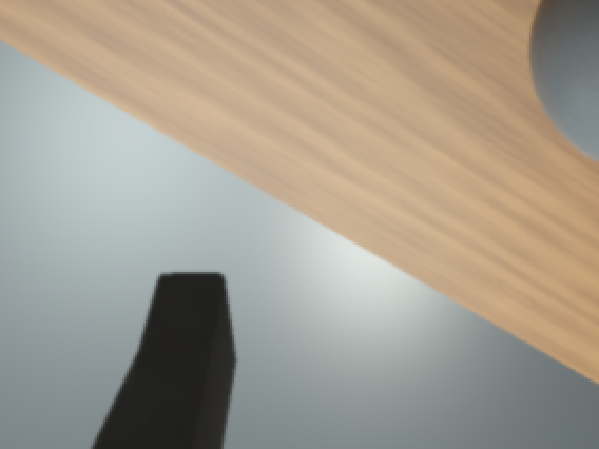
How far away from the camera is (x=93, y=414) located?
0.353 metres

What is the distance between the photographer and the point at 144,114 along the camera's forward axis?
281mm

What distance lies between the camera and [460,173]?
0.285m

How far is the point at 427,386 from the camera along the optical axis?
0.337 metres

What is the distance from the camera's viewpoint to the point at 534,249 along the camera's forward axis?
11.79 inches

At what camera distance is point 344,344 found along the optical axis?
32.8cm

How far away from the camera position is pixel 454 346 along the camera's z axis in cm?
32.5
